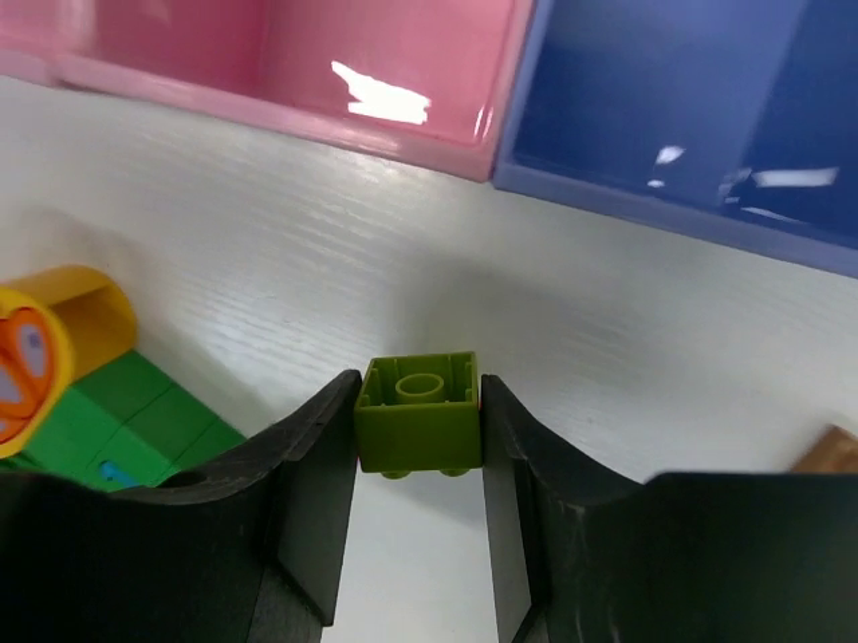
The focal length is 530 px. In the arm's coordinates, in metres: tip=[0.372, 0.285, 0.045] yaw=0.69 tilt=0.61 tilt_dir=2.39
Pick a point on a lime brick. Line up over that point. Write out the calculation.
Lime brick: at (417, 415)
Going straight down, the gripper lands at: (420, 385)
Gap right in the image ≈ 0.002 m
Gap up in the image ≈ -0.001 m
Image right, in the arm's axes = (cos(yaw), sin(yaw)) = (cos(0.69), sin(0.69)) = (0.771, 0.637)
Image up, in the arm's axes = (-sin(yaw), cos(yaw)) = (-0.637, 0.771)
Move = gap right * image right + gap up * image up = 0.002 * (0.771, 0.637) + (-0.001) * (-0.637, 0.771) = (0.002, 0.001) m
Goal = tip + move = (0.372, 0.285) + (0.002, 0.001) = (0.374, 0.286) m
Distance to move = sqrt(0.002^2 + 0.001^2) = 0.002 m
Lined up before the move (within 0.02 m)? 0.002 < 0.02, so yes
